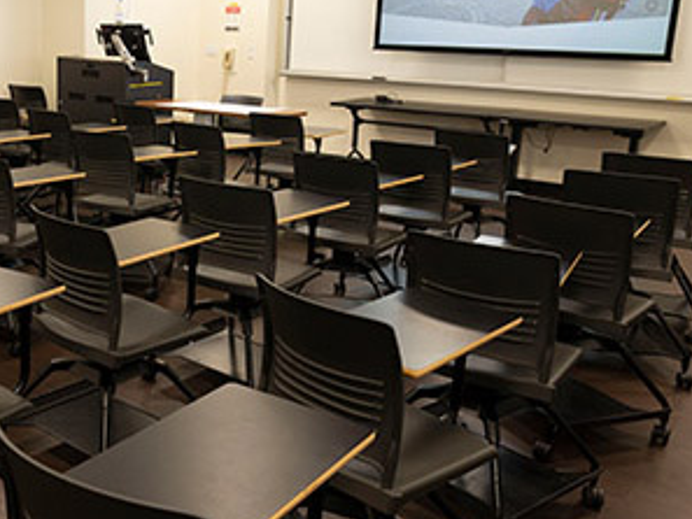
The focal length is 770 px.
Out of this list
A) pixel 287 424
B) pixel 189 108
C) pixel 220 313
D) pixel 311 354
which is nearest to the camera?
pixel 287 424

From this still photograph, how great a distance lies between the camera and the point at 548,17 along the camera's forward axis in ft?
26.8

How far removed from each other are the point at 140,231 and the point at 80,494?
209 centimetres

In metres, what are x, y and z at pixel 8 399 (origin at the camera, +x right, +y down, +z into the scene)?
(-1.01, 0.42, 2.19)

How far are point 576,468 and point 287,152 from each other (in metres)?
3.75

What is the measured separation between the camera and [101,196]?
468 cm

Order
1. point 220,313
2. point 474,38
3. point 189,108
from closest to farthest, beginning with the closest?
1. point 220,313
2. point 189,108
3. point 474,38

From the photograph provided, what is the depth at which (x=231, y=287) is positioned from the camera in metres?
3.26

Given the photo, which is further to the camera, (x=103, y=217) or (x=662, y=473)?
(x=103, y=217)

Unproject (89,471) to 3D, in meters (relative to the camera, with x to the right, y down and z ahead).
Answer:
(-0.50, 0.42, 1.47)

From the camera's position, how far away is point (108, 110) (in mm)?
7541

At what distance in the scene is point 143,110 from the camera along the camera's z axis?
6151 millimetres

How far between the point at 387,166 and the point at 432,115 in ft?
13.5

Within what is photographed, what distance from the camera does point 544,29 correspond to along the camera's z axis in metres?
8.23

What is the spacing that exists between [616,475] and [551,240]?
3.03ft

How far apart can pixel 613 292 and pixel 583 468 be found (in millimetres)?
694

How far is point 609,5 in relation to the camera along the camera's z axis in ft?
26.0

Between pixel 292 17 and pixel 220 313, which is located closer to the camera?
pixel 220 313

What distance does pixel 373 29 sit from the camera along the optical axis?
917 centimetres

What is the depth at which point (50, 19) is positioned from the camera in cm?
858

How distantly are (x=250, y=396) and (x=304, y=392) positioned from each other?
15.6 inches

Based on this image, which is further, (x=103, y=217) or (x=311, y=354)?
(x=103, y=217)

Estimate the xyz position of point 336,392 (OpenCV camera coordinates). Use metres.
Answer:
(-0.04, 0.35, 2.12)
